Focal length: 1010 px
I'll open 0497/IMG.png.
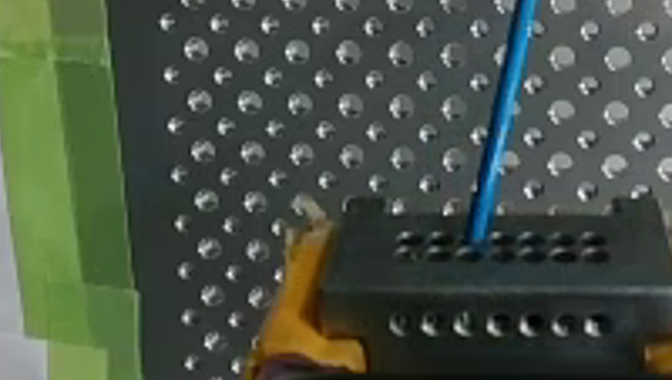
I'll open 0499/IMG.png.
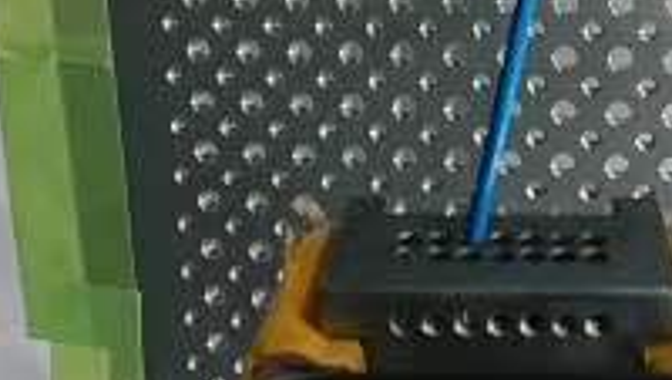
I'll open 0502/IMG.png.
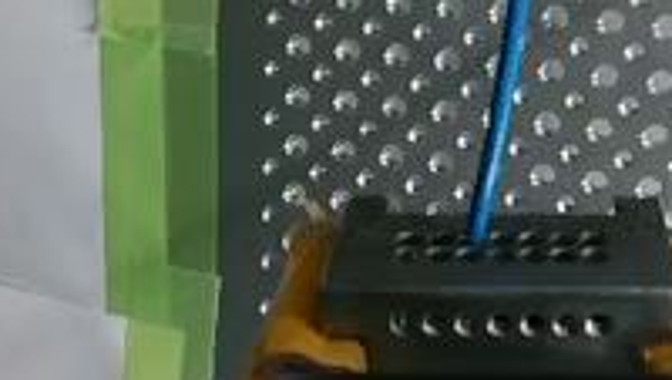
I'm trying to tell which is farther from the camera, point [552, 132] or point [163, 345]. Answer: Point [163, 345] is more distant.
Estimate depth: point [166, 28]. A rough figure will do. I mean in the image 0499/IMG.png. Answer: The camera is 0.40 m from point [166, 28].
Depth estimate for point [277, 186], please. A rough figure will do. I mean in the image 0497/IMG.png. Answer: Looks like 0.40 m.
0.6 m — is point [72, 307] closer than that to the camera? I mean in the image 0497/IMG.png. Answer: Yes
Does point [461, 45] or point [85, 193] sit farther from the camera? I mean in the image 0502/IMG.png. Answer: Point [85, 193] is deeper.
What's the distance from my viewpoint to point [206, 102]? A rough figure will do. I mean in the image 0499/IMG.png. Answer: 0.40 m.
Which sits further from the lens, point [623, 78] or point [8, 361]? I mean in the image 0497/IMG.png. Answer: Point [8, 361] is the farther one.
